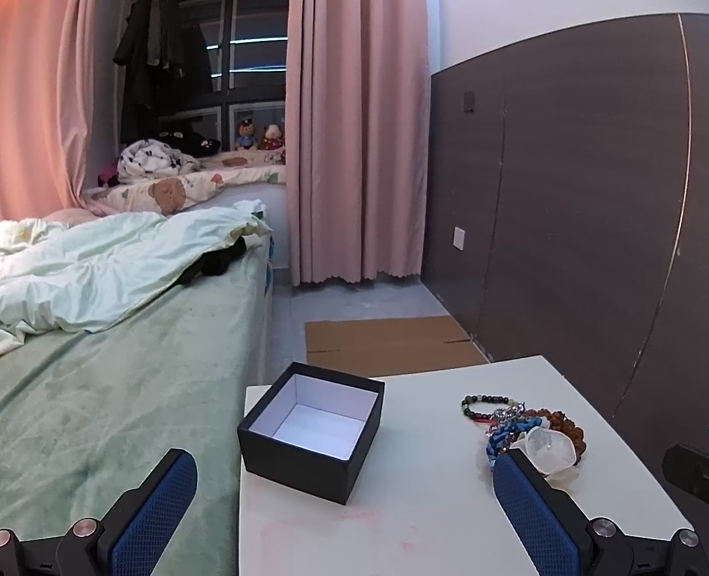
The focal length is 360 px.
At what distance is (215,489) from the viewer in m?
0.27

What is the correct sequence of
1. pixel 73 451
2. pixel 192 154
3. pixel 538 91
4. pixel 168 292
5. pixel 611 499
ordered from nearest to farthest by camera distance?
pixel 611 499
pixel 73 451
pixel 168 292
pixel 538 91
pixel 192 154

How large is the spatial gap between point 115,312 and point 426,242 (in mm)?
1579

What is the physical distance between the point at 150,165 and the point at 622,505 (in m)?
2.20

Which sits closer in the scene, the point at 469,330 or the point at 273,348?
the point at 273,348

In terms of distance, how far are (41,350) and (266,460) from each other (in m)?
0.55

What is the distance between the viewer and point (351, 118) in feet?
5.04

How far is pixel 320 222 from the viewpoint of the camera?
170.0 cm

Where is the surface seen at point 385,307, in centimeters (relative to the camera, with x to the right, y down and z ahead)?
(14.6, 8.9, 168.7)

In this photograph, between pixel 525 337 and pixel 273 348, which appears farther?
pixel 273 348

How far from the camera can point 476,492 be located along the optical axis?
278 mm

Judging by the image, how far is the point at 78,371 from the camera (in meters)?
0.42

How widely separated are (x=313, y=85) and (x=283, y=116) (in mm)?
1106

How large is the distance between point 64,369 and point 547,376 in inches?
29.61

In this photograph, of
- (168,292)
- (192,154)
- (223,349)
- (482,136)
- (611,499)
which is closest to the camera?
(611,499)

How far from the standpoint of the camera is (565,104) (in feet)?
2.56

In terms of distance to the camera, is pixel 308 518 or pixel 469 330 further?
pixel 469 330

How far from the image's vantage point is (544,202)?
93.9cm

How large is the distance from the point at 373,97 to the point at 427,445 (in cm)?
159.2

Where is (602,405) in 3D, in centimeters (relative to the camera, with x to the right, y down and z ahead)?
(62.5, 26.0, 69.3)

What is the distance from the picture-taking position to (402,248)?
183.2cm

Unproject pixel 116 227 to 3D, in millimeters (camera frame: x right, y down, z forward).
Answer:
(-839, -253, 1055)

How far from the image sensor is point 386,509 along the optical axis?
26.3 centimetres
